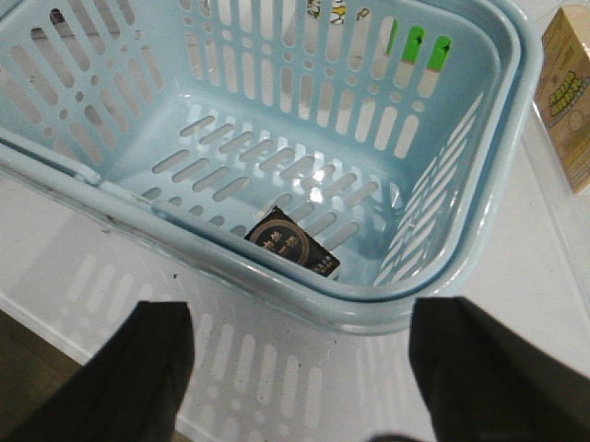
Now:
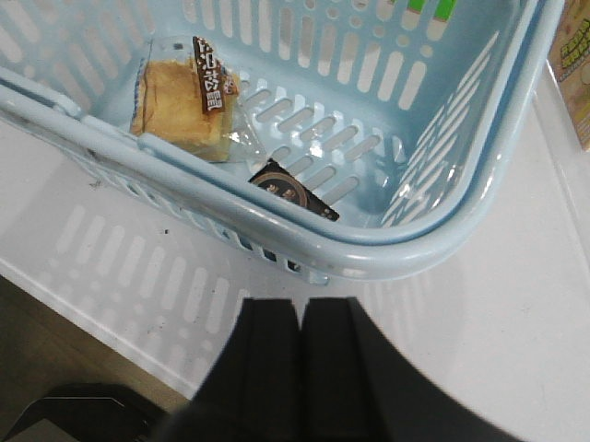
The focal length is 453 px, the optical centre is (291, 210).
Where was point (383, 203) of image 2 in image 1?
[383, 247]
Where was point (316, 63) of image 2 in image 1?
[316, 115]
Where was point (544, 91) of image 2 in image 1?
[534, 136]
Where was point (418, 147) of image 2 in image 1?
[414, 195]
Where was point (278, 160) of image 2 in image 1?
[282, 207]
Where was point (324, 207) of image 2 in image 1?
[324, 254]
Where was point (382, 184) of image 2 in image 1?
[380, 229]
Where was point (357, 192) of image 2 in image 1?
[357, 237]
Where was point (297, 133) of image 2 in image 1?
[298, 180]
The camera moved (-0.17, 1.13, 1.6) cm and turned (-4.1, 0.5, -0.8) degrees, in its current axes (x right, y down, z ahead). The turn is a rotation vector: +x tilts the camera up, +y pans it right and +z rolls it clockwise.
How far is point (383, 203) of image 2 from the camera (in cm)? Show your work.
Match in image 1: (383, 247)
Lens distortion: small
Without the rotation = (383, 247) rotated by (4.1, -0.5, 0.8) degrees = (378, 216)
Parallax in y = 216 − 203 = 13 px
Pixels from centre = 216 − 210 = 6 px
Depth = (focal length × move down − pixels from centre × move ahead) ÷ parallax = (453 × 1.13 − 6 × 1.6) ÷ 13 = (511.89 − 9.6) ÷ 13 = 502.29 ÷ 13 = 38.6 cm
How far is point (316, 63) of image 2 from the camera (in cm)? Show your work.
Match in image 1: (316, 115)
Lens distortion: small
Without the rotation = (316, 115) rotated by (4.1, -0.5, 0.8) degrees = (314, 81)
Parallax in y = 81 − 63 = 18 px
Pixels from centre = 81 − 210 = -129 px
Depth = (focal length × move down − pixels from centre × move ahead) ÷ parallax = (453 × 1.13 − (-129) × 1.6) ÷ 18 = (511.89 − (-206.4)) ÷ 18 = 718.29 ÷ 18 = 39.9 cm
